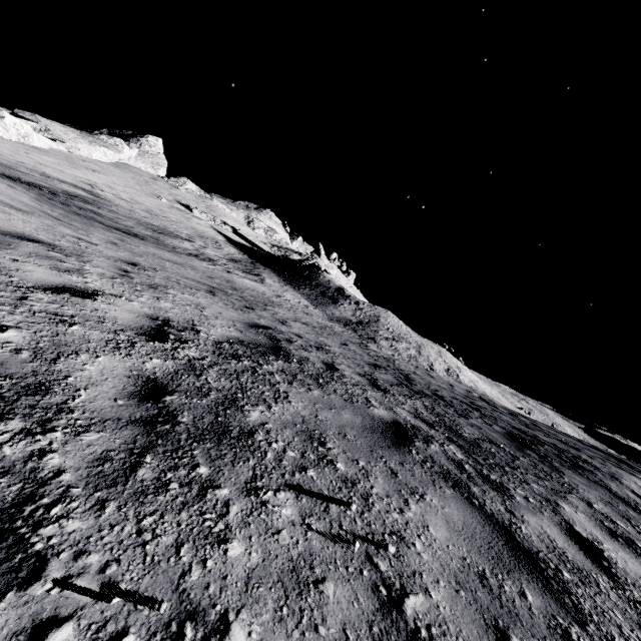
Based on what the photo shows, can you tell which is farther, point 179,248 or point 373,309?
point 373,309

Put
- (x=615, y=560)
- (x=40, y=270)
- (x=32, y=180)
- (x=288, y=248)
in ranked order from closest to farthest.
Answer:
(x=615, y=560) < (x=40, y=270) < (x=32, y=180) < (x=288, y=248)

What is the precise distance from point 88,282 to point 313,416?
3386 millimetres

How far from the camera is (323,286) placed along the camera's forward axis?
1104 inches

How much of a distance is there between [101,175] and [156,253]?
73.2ft

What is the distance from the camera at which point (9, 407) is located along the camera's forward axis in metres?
1.71

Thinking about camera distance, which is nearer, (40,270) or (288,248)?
(40,270)

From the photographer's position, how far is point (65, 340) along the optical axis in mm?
2598

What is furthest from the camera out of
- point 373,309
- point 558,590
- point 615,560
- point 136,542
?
point 373,309

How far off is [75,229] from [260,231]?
43974 millimetres

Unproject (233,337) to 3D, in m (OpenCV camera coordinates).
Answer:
(-1.41, 0.27, 5.23)

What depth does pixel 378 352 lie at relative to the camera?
15531 millimetres

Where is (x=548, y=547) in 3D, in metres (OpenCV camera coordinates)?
(1.90, 1.89, 2.67)

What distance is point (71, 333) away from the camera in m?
2.75

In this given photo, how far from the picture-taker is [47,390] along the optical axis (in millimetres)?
1965

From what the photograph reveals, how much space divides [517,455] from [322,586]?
16.7 feet

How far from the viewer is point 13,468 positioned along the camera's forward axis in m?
1.41

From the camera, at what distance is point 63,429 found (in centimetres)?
175

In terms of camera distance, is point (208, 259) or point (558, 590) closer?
point (558, 590)

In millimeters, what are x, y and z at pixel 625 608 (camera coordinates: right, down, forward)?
(2217, 2093, 2330)

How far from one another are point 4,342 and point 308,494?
2.30 meters

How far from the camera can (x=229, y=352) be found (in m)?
4.36

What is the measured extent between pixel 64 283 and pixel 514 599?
4947 millimetres
